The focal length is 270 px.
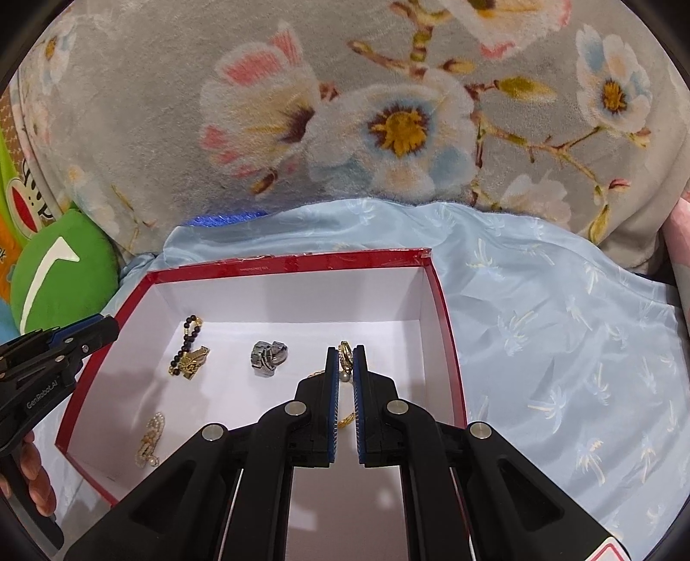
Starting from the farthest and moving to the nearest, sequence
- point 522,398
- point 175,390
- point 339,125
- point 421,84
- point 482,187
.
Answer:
point 482,187 → point 339,125 → point 175,390 → point 421,84 → point 522,398

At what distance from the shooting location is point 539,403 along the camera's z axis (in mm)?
178

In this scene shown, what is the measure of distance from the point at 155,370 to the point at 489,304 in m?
0.395

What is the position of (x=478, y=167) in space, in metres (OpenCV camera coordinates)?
(0.171, -0.159, 0.291)

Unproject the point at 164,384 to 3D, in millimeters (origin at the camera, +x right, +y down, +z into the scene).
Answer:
(-213, 111, 246)

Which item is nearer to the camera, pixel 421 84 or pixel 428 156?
pixel 421 84

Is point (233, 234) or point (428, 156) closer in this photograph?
point (428, 156)

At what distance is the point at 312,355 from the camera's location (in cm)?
25.9

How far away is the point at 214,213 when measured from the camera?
394 millimetres

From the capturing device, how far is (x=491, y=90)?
0.655ft

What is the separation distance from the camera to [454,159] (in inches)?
11.33

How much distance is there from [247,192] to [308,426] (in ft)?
1.192

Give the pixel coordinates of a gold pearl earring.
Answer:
(345,354)

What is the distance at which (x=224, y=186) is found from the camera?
0.348m

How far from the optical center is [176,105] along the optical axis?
0.751 feet

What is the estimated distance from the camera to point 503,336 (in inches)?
9.09

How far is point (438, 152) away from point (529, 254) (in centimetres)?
16.5

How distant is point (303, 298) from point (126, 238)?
46.1 cm
